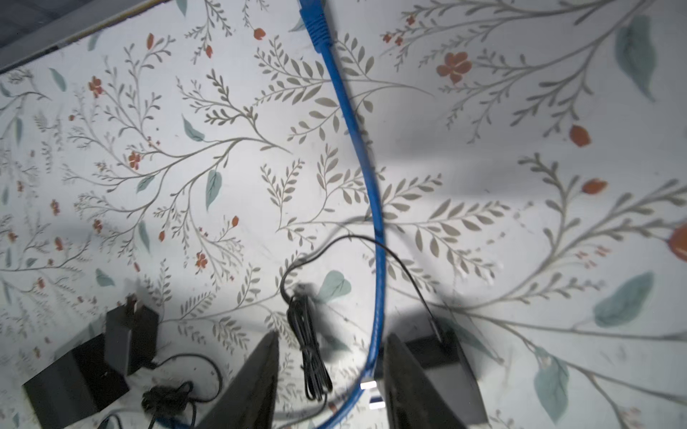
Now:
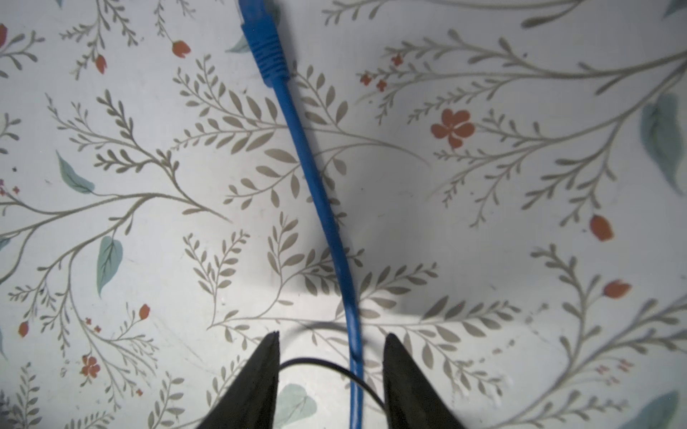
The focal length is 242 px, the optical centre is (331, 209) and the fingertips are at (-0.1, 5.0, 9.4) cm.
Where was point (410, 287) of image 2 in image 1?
[421, 194]
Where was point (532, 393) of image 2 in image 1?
[520, 275]
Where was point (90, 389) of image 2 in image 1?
[201, 276]
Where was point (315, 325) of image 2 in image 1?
[350, 226]
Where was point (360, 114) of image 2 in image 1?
[383, 65]
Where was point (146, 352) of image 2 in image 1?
[236, 249]
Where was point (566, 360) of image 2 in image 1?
[549, 248]
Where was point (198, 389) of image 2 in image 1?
[270, 275]
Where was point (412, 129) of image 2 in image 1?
[422, 72]
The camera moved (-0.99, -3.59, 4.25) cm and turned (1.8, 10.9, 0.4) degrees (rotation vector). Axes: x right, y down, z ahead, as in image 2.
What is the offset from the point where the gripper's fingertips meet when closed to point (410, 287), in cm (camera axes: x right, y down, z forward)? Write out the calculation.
Match in image 1: (421, 194)
Lens distortion: small
Corrected for the turn = (421, 194) rotated by (-1.8, -10.9, -0.4) degrees = (371, 202)
Shift in y = 202 − 287 = -85 px
Pixels from centre = 202 − 209 = -7 px
Depth = (focal length × move down − pixels from centre × move ahead) ÷ shift = (242 × (-3.59) − (-7) × 4.25) ÷ (-85) = (-868.78 − (-29.75)) ÷ (-85) = -839.03 ÷ (-85) = 9.9 cm
Right of the camera ≈ 3.3 cm
Down from the camera ≈ 3.0 cm
From the fingertips = (right, down, depth) − fingertips = (3.3, 3.0, 9.9) − (-0.1, 5.0, 9.4) = (3.4, -2.0, 0.5) cm
Between the fingers? maybe
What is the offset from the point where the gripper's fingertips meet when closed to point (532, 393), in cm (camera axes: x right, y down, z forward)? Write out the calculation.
Match in image 1: (520, 275)
Lens distortion: small
Corrected for the turn = (520, 275) rotated by (-1.8, -10.9, -0.4) degrees = (456, 274)
Shift in y = 274 − 393 = -119 px
Pixels from centre = 274 − 209 = 65 px
Depth = (focal length × move down − pixels from centre × move ahead) ÷ shift = (242 × (-3.59) − 65 × 4.25) ÷ (-119) = (-868.78 − 276.25) ÷ (-119) = -1145.03 ÷ (-119) = 9.6 cm
Right of the camera ≈ 8.0 cm
Down from the camera ≈ 6.9 cm
From the fingertips = (right, down, depth) − fingertips = (8.0, 6.9, 9.6) − (-0.1, 5.0, 9.4) = (8.1, 1.9, 0.2) cm
Between the fingers? no
